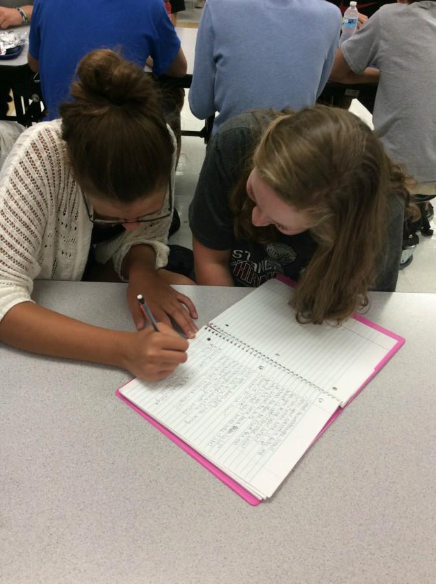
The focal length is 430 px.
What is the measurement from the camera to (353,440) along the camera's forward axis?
691mm

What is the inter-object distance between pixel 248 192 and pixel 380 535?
2.05 feet

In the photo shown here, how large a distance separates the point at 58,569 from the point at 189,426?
0.25 m

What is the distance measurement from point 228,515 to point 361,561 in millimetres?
180

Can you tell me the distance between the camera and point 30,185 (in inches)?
32.1

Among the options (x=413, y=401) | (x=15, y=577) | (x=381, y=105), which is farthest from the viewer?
(x=381, y=105)

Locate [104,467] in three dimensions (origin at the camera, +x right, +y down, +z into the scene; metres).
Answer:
(-0.16, 0.25, 0.62)

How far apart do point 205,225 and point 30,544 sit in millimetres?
737

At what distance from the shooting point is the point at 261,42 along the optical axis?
1368 millimetres

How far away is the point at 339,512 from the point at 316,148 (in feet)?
1.80

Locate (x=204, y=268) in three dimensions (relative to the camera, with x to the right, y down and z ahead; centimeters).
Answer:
(-3, -6, 110)

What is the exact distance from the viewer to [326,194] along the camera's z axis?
29.0 inches

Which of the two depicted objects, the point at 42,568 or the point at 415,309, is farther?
the point at 415,309

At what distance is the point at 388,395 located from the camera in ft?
2.51

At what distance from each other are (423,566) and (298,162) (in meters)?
0.61

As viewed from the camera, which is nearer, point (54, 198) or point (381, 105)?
point (54, 198)

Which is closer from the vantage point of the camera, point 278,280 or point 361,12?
point 278,280

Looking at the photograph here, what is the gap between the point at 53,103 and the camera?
154 centimetres

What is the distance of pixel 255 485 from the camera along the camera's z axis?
61 centimetres

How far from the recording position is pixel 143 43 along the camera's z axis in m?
1.54

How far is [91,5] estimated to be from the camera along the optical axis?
1.36 m

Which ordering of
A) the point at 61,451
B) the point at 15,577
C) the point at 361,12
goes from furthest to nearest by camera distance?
the point at 361,12 > the point at 61,451 > the point at 15,577

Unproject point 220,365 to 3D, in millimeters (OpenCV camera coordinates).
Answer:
(5, 131, 768)
